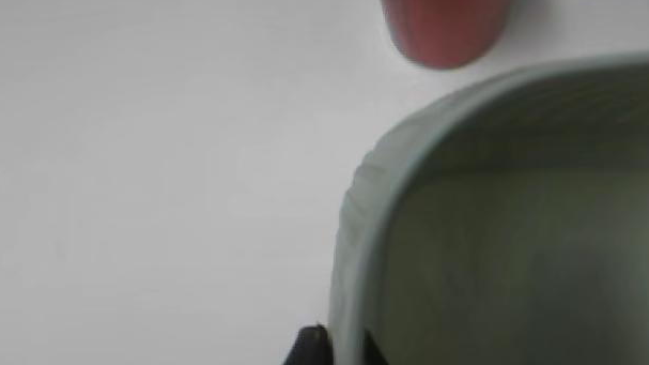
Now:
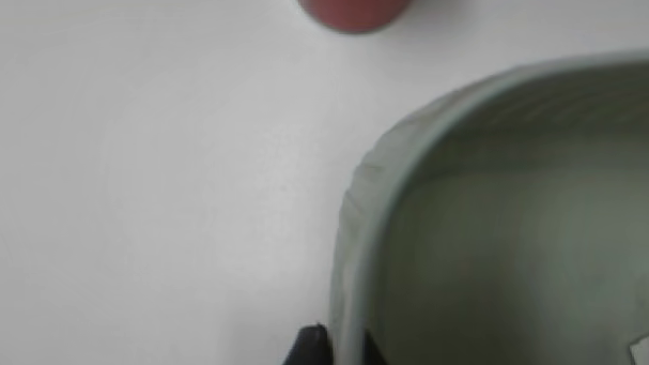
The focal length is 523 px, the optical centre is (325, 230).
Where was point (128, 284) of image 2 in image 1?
[284, 312]
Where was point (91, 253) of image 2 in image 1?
[251, 289]
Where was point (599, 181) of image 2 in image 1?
out of view
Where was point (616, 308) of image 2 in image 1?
out of view
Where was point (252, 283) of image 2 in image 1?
hidden
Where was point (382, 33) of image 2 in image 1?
[477, 65]
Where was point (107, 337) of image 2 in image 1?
[272, 359]
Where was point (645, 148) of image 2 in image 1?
out of view
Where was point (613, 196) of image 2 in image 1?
out of view
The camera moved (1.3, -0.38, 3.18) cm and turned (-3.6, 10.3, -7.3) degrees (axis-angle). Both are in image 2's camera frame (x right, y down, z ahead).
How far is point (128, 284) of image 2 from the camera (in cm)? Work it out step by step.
Same point in image 1: (284, 312)
Lens distortion: small
Corrected for the turn = (284, 312) rotated by (3.6, -10.3, 7.3) degrees = (180, 269)
Disparity in x = 180 − 128 = 52 px
Pixels from centre = 180 − 325 = -145 px
Depth = (focal length × move right − pixels from centre × move ahead) ÷ disparity = (523 × 1.3 − (-145) × 3.18) ÷ 52 = (679.9 − (-461.1)) ÷ 52 = 1141 ÷ 52 = 21.9 cm
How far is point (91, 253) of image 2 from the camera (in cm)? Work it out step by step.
Same point in image 1: (251, 289)
Lens distortion: small
Corrected for the turn = (251, 289) rotated by (3.6, -10.3, 7.3) degrees = (147, 241)
Disparity in x = 147 − 91 = 56 px
Pixels from centre = 147 − 325 = -178 px
Depth = (focal length × move right − pixels from centre × move ahead) ÷ disparity = (523 × 1.3 − (-178) × 3.18) ÷ 56 = (679.9 − (-566.04)) ÷ 56 = 1245.94 ÷ 56 = 22.2 cm
